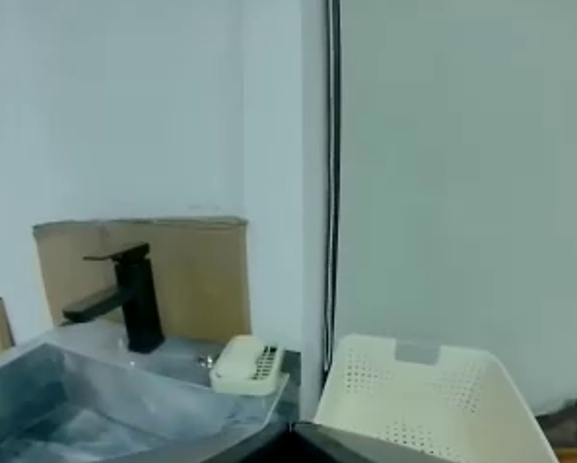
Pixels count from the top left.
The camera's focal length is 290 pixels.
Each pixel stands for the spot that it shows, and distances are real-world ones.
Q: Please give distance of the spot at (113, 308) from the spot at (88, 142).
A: 0.401 m
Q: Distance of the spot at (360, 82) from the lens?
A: 0.579 m
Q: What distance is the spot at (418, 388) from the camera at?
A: 0.417 m
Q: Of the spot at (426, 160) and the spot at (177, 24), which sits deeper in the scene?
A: the spot at (426, 160)
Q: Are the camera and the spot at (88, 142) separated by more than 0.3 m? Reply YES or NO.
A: YES
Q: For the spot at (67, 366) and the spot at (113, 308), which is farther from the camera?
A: the spot at (67, 366)
